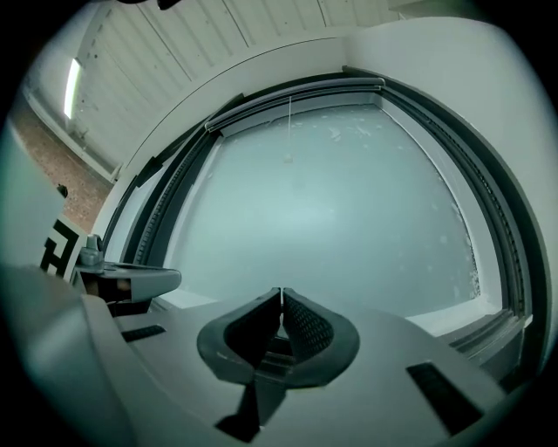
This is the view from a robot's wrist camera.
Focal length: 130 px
- How far is it from point <267, 230> over to point <260, 161> in mm?
- 241 mm.
- Pick the farther one: point <176, 141> or point <301, 227>.
- Point <176, 141>.
- Of point <262, 285> and point <218, 126>, which sits deeper in the scene?
- Point <218, 126>.
- Work out how far point <260, 161> is from the camera's viewpoint. Use mm.
- 376 mm.
- What's the z-distance of point <267, 230> from the camera in mm?
- 254 mm.
- For this image, determine the depth of point <256, 112>. Use mm.
- 472 mm.
- Find the real distance, not the image one, between point <301, 227> and point <218, 126>. Use mm.
- 648 mm.
- What's the straight distance from point <176, 141> over to point <262, 285> in mm?
- 1930 mm.
